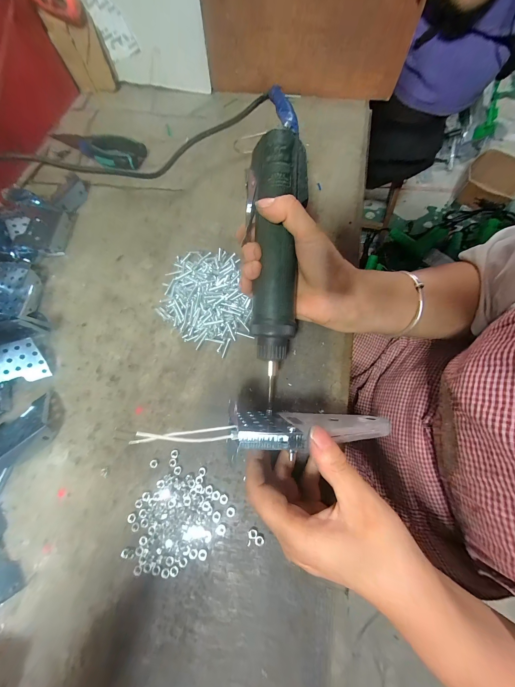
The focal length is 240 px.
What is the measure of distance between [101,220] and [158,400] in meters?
0.273

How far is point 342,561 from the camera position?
14.3 cm

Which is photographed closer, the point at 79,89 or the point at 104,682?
the point at 104,682

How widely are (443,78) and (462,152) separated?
107.0cm

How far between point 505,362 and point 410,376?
14.4 centimetres

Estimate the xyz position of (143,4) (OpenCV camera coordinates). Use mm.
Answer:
(-161, -482, 348)

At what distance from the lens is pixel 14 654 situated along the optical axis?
0.191 metres

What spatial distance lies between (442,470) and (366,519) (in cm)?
15.5

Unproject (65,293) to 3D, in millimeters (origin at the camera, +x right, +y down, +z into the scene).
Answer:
(-231, -60, 294)

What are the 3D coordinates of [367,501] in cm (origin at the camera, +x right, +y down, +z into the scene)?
(6.7, 9.7, 15.0)

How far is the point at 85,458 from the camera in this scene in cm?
23.5

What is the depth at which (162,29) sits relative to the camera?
364 mm

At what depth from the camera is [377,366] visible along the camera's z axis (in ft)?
1.270

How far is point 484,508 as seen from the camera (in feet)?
0.628

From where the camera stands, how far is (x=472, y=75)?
68.6 centimetres

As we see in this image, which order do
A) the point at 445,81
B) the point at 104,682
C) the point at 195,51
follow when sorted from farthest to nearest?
the point at 445,81 → the point at 195,51 → the point at 104,682

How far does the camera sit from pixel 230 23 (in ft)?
1.114

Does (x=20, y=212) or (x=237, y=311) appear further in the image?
(x=20, y=212)

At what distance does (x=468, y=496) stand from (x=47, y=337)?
444 mm

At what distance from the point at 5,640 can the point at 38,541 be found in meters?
0.066

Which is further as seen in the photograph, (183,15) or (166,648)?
(183,15)

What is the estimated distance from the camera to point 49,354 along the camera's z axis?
27.0 cm

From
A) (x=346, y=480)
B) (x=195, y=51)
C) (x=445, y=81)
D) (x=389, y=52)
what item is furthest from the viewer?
(x=445, y=81)
